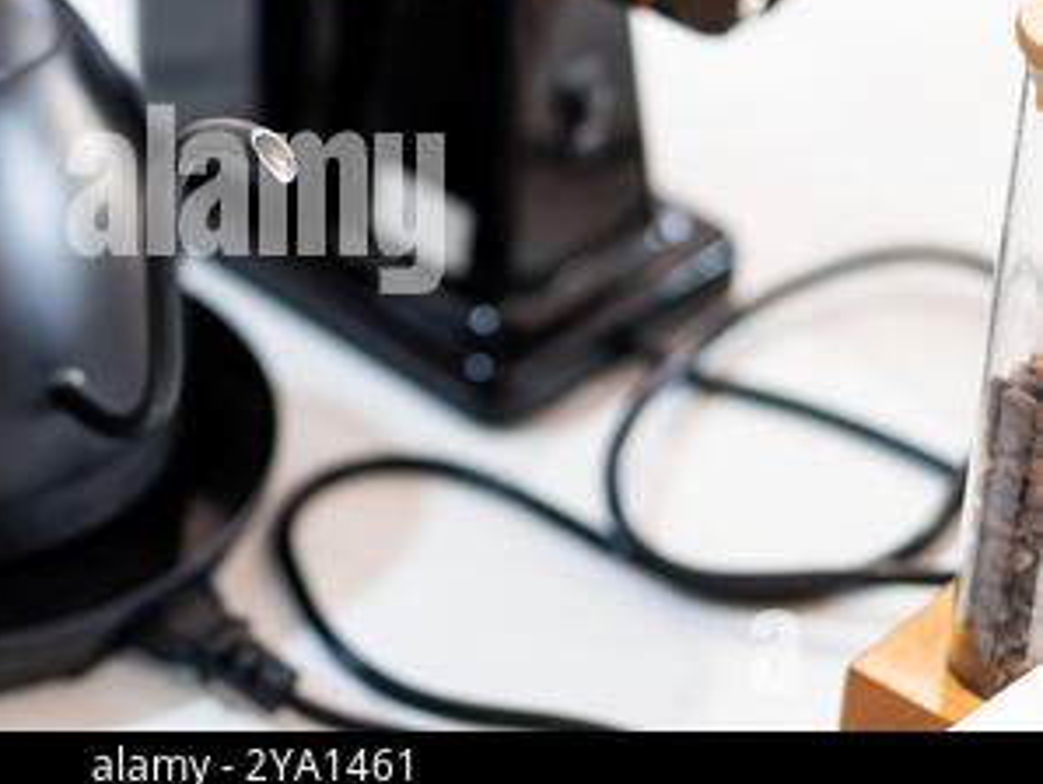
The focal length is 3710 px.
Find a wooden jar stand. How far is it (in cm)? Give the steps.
Pixel: (908, 677)
Opposite edges: (866, 729), (953, 589)
Apparent span = √((953 − 866)² + (729 − 589)²) = 165 px
Physical span ≈ 4.5 cm
Depth = focal length × physical span ÷ apparent span = 3710 × 4.5 ÷ 165 = 101.2 cm
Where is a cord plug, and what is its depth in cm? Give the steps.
Pixel: (218, 649)
Opposite edges: (159, 610), (292, 698)
Apparent span = √((292 − 159)² + (698 − 610)²) = 159 px
Physical span ≈ 4.8 cm
Depth = focal length × physical span ÷ apparent span = 3710 × 4.8 ÷ 159 = 112.0 cm
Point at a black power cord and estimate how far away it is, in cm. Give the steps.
Pixel: (617, 540)
Opposite edges: (162, 659), (988, 274)
Apparent span = √((988 − 162)² + (659 − 274)²) = 911 px
Physical span ≈ 27.7 cm
Depth = focal length × physical span ÷ apparent span = 3710 × 27.7 ÷ 911 = 112.8 cm
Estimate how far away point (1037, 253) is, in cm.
98.2
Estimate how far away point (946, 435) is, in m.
1.227
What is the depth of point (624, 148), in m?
1.270
